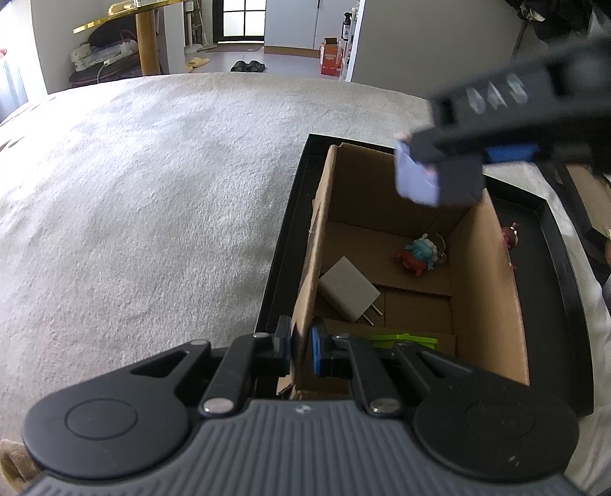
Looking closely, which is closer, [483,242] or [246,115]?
[483,242]

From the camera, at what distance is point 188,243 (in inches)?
10.36

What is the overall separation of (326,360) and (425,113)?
627 mm

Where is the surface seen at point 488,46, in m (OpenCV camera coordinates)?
(1.008, -1.105, 0.957)

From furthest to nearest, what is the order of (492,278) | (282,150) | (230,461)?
(282,150) > (492,278) > (230,461)

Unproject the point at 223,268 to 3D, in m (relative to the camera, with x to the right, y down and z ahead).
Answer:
(-0.070, 0.014, 0.249)

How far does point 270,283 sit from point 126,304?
13.8cm

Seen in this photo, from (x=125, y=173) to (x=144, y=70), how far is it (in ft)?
2.582

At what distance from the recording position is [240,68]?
1.676 metres

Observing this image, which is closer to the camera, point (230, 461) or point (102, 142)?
point (230, 461)

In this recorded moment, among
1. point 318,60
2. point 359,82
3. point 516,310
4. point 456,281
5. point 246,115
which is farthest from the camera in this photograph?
point 318,60

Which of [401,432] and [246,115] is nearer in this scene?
[401,432]

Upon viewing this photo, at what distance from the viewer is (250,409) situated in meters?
0.056

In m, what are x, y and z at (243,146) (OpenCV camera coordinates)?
(-0.081, -0.150, 0.376)

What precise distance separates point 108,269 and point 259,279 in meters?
0.160

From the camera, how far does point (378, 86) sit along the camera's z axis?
1320 millimetres

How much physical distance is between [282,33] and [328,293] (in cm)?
269.5

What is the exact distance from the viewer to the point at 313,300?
0.140m

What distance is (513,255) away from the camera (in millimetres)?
288

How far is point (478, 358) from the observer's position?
0.177 m

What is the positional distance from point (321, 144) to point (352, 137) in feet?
0.395

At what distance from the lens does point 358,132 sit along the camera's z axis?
0.448m

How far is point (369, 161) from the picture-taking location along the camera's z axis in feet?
0.717
